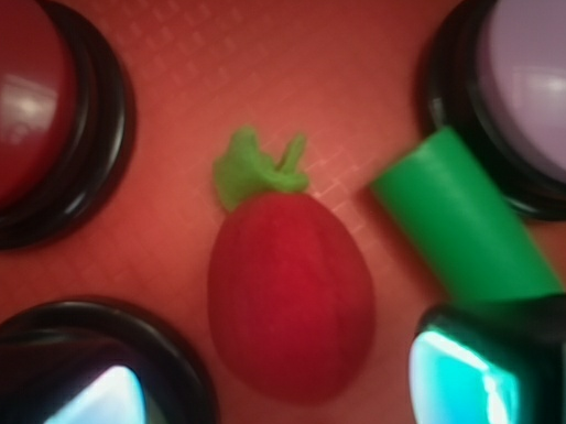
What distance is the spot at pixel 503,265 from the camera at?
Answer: 98 mm
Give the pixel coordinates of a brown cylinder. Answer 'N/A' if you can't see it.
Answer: N/A
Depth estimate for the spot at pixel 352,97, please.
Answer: 129 mm
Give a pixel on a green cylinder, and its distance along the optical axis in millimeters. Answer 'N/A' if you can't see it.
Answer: 459,228, 99 mm
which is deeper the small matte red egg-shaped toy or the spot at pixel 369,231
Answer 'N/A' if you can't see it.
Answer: the spot at pixel 369,231
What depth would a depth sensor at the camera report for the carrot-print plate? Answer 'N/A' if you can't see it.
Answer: N/A
